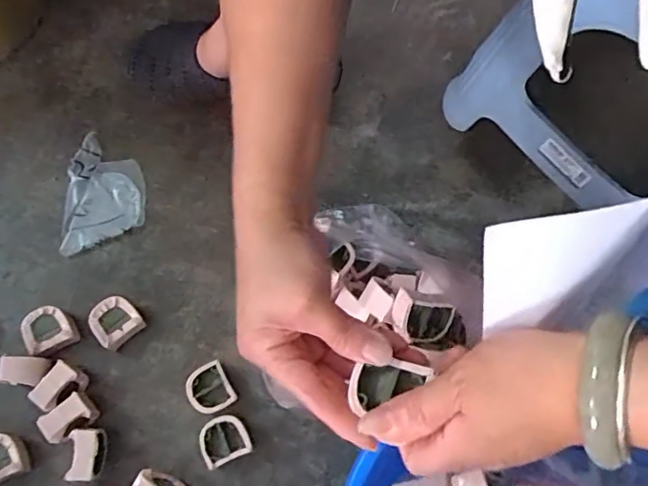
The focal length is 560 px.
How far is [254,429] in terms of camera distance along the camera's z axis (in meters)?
0.560

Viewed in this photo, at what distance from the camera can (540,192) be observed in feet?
2.082

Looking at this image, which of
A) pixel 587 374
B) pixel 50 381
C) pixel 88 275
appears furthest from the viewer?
pixel 88 275

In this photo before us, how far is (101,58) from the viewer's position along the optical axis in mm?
692

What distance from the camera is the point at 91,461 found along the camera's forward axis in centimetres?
50.7

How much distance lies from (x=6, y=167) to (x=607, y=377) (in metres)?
0.643

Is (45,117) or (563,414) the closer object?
(563,414)

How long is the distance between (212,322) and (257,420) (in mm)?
112

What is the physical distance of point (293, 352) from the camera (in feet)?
1.039

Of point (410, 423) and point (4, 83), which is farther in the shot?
point (4, 83)

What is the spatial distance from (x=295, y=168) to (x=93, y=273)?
361 mm

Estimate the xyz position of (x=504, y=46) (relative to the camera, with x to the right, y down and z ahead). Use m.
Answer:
(0.175, -0.192, 0.558)

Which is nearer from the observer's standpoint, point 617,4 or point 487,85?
point 617,4

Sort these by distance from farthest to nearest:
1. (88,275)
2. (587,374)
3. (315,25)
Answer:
1. (88,275)
2. (315,25)
3. (587,374)

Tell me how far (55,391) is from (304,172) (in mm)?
359

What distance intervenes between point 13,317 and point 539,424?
0.532 meters

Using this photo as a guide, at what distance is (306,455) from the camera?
0.561 metres

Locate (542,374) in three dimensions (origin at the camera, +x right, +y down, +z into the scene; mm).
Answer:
(95, 58, 251)

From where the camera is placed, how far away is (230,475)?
54.9 centimetres

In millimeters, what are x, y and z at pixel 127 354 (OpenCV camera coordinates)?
(-206, 117, 574)

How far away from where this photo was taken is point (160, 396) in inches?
22.11

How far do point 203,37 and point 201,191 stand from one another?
0.168m

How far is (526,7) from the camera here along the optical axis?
1.713 ft
